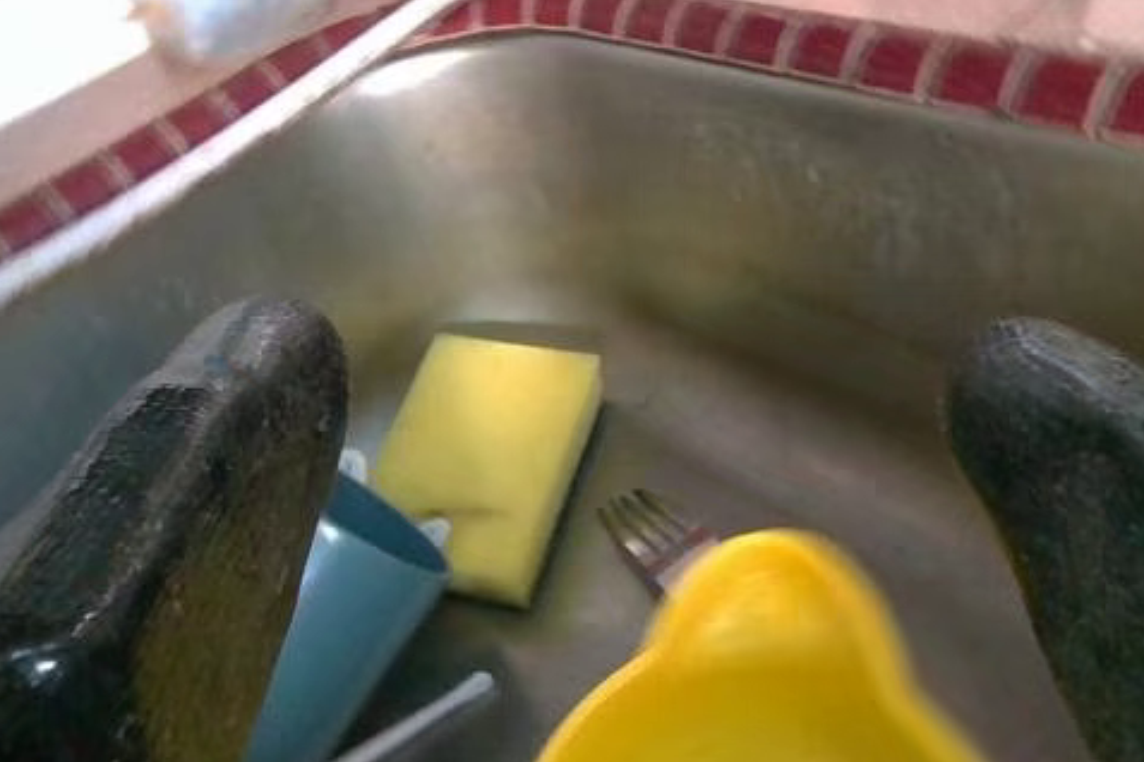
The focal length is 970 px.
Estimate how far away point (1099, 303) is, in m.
0.228
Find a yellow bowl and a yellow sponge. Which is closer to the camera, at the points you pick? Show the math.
Yellow bowl: at (768, 722), depth ≈ 21.9 cm
Yellow sponge: at (497, 415), depth ≈ 34.5 cm
Compare the depths: 21.9 < 34.5
Answer: yellow bowl
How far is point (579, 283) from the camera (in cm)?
36.5
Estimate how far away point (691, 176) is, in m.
0.303
